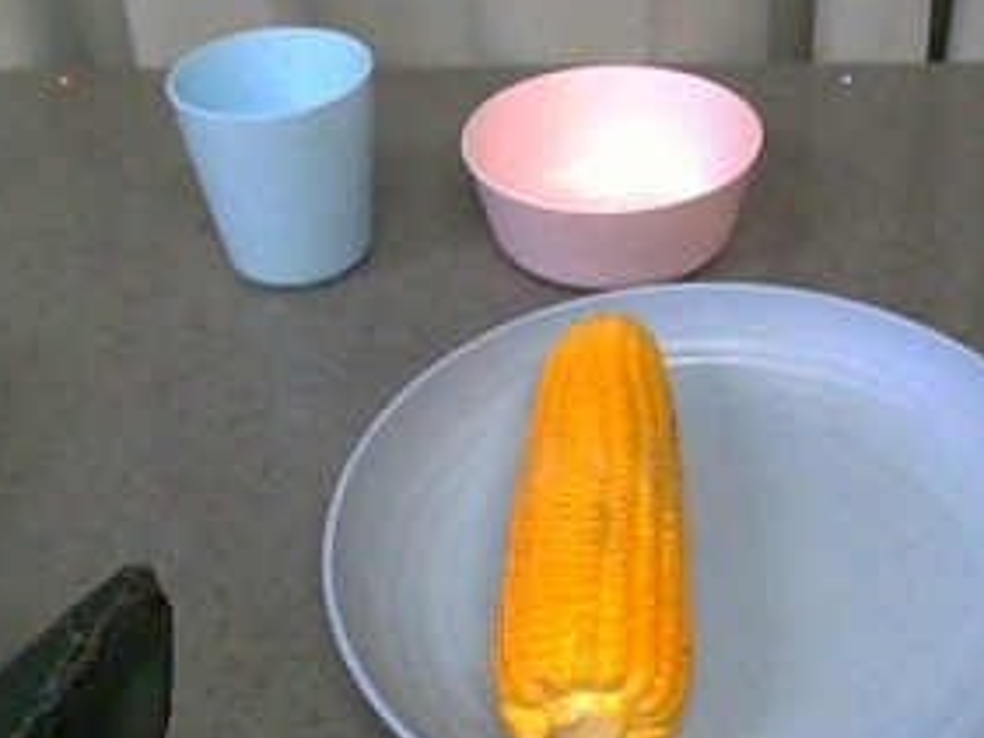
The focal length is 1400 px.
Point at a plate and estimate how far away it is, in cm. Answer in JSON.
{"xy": [901, 529], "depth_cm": 42.2}
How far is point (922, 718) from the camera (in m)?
0.363
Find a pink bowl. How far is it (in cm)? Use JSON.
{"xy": [607, 166], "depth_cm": 59.9}
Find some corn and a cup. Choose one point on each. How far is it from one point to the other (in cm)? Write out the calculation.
Corn: at (593, 617), depth: about 34.1 cm
Cup: at (281, 236), depth: about 52.6 cm
Difference in the image plane: about 15.8 cm
Depth difference = 52.6 - 34.1 = 18.5 cm
Total distance = sqrt(difference in the image plane^2 + depth difference^2) = sqrt(15.8^2 + 18.5^2) = 24.3 cm
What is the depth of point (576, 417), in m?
0.405
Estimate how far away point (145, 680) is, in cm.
9.4
